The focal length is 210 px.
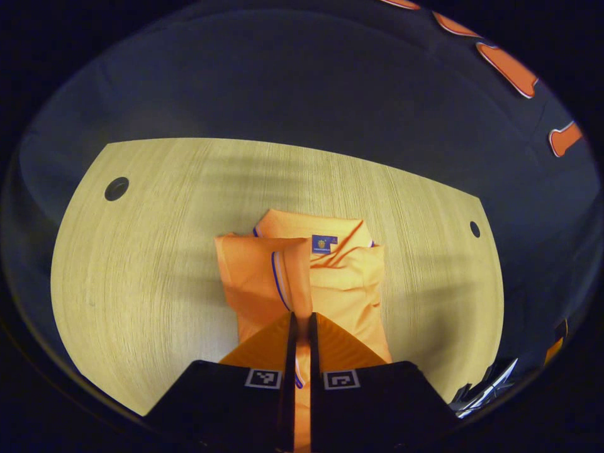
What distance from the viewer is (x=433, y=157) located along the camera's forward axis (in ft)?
1.169

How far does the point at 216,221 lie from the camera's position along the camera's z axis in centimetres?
30.7

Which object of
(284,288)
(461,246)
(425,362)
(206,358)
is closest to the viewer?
(284,288)

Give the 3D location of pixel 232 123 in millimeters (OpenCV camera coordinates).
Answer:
(-137, -230, 332)

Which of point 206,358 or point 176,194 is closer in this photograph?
point 206,358

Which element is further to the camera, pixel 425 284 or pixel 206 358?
pixel 425 284

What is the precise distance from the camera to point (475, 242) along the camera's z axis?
1.411ft

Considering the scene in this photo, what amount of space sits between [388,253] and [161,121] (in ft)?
1.816

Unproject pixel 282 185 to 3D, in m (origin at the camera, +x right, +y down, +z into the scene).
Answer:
(-0.037, -0.088, 0.368)

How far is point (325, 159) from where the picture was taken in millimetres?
419

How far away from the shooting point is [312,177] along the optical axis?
1.280ft

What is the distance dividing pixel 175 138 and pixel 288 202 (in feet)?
1.095

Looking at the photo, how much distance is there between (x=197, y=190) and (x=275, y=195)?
14.6 cm

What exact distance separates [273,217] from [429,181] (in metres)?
0.454

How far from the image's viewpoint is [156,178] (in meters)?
0.313

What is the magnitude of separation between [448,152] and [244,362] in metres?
0.492

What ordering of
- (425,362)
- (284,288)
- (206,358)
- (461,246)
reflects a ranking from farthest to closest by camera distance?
(461,246)
(425,362)
(206,358)
(284,288)

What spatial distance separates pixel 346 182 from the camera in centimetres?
40.0

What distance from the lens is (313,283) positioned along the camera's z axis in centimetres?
28.1

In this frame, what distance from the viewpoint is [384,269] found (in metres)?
0.310

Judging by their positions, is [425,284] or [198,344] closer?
[198,344]

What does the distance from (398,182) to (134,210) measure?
573 millimetres

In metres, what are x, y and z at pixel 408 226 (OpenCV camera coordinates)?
(0.226, -0.002, 0.384)
